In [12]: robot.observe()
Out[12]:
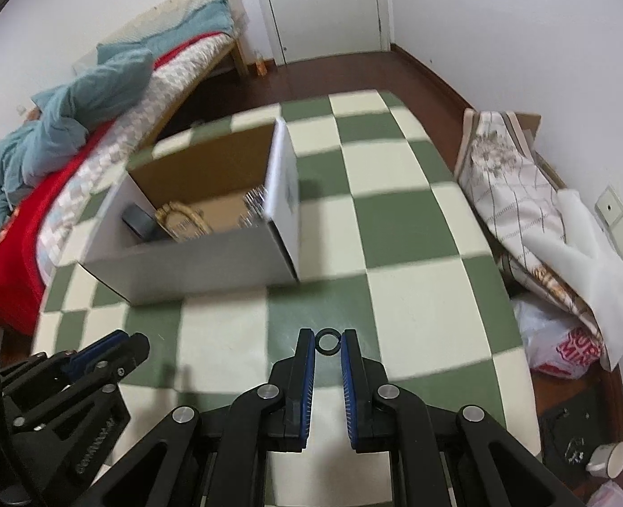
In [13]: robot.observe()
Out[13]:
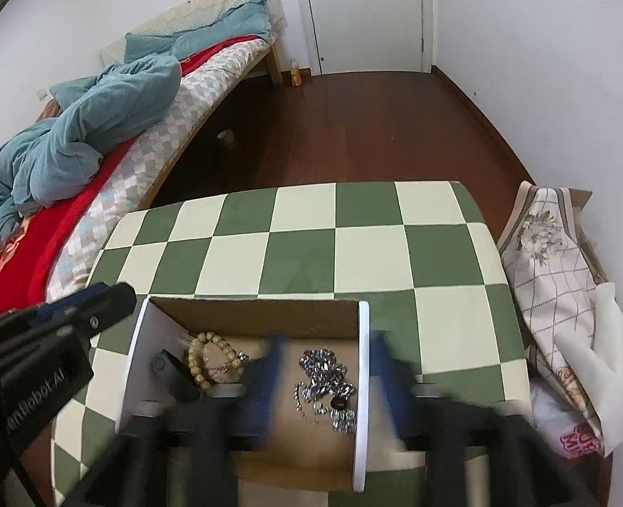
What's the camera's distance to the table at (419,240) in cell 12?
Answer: ~0.211 m
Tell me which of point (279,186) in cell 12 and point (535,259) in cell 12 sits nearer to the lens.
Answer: point (279,186) in cell 12
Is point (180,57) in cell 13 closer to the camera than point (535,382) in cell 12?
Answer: no
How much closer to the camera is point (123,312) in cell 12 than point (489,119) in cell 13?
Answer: 0.859 m
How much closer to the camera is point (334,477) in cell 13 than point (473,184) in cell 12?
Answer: 0.414 m
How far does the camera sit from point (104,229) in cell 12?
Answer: ~0.208 m
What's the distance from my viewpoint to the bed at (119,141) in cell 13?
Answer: ~0.523 m
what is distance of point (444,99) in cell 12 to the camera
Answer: ~1.211 m
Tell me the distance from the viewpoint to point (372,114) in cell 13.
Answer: ~1.356 m
